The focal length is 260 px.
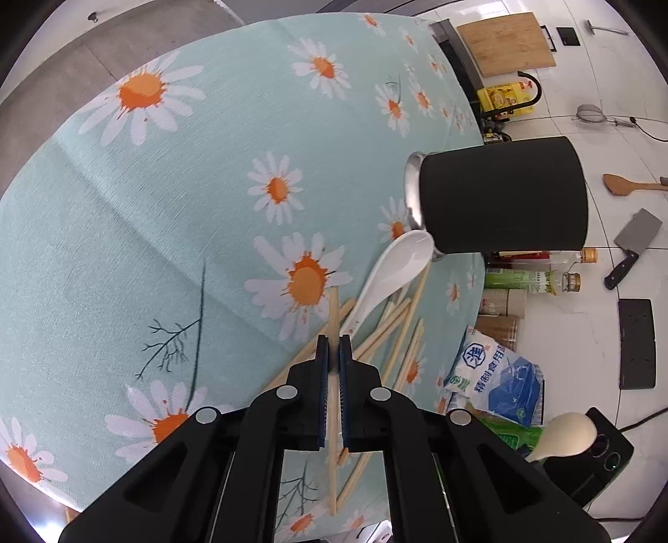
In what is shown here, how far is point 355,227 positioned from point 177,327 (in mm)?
122

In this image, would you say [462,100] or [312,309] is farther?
[462,100]

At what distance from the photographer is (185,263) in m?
0.093

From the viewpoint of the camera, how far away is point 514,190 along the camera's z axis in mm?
156

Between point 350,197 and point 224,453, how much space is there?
15.5cm

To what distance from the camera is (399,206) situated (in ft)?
0.683

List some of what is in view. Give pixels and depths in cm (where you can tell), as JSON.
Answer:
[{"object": "pale wooden chopstick", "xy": [332, 309], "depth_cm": 14.1}, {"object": "daisy tablecloth", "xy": [166, 208], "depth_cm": 8.6}, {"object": "cleaver", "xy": [630, 247]}, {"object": "black utensil cup", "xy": [501, 196], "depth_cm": 16.5}, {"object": "white ceramic spoon", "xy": [392, 272], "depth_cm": 17.5}]

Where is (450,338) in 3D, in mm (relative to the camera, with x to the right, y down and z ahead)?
(148, 76, 305)

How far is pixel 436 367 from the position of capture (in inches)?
10.86

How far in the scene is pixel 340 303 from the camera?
0.158m

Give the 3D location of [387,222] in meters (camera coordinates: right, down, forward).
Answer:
(0.040, -0.044, 0.195)

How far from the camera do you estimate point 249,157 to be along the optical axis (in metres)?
0.112

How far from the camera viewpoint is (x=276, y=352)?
0.410 ft

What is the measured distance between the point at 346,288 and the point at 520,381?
0.330m

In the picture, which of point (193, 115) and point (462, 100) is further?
point (462, 100)

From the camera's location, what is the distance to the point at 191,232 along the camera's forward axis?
0.094 metres

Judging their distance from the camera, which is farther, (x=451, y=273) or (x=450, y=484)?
(x=451, y=273)

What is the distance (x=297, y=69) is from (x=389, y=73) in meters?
0.148
